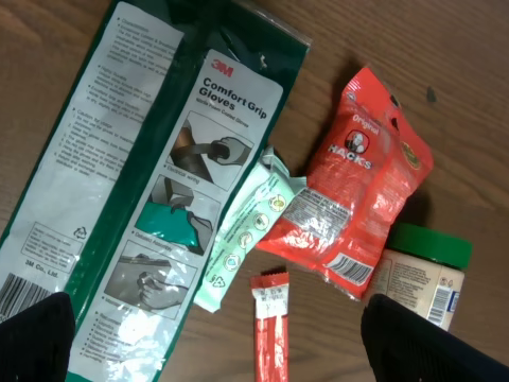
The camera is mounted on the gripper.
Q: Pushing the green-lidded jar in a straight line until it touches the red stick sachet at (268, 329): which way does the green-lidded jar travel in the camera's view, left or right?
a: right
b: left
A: b
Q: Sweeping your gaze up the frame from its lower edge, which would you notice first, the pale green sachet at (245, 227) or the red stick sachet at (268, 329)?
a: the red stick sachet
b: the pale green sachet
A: a
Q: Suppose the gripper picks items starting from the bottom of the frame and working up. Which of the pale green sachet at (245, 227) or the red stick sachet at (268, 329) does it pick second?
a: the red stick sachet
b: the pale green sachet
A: b
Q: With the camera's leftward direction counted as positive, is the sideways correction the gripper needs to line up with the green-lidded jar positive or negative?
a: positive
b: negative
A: b
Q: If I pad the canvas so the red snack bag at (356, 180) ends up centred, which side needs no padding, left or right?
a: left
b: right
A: a
